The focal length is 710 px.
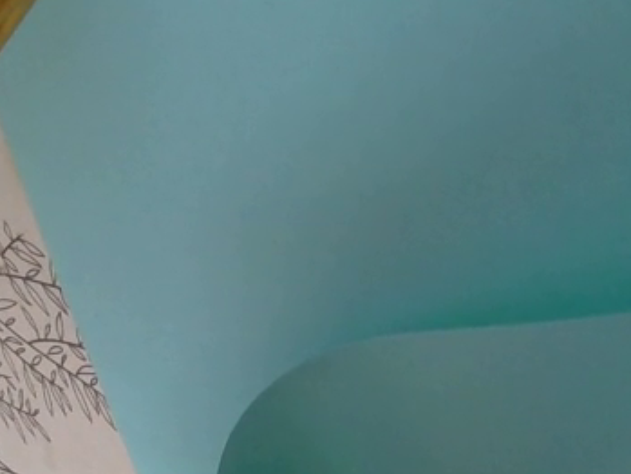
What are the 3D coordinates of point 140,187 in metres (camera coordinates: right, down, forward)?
(-0.023, -0.007, 0.093)

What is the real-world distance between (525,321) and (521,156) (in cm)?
1.5

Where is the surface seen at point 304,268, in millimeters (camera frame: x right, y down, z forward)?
(-1, 4, 81)

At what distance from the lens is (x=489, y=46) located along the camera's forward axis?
63mm

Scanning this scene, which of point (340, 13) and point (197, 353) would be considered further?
point (197, 353)

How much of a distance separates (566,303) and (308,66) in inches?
1.30

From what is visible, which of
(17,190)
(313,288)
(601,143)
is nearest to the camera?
(601,143)

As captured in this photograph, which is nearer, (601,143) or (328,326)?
(601,143)

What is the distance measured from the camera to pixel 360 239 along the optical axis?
7.6 cm

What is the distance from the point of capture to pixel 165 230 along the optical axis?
3.63 inches

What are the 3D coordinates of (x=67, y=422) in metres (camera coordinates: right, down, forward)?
(-0.044, 0.033, 0.120)

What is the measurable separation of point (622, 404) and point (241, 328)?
0.044 metres

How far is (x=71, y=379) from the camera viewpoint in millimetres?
115

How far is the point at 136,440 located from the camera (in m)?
0.109

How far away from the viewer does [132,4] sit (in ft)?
0.278

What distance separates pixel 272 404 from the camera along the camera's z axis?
0.086 meters

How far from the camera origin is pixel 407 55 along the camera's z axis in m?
0.067

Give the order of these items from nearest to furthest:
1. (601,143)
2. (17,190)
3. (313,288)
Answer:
(601,143)
(313,288)
(17,190)

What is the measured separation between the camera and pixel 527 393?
6.8cm

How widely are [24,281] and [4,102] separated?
3.0 centimetres

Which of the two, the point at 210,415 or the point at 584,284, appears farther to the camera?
the point at 210,415

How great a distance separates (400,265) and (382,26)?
2.3 centimetres

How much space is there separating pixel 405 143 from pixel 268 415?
0.124 ft
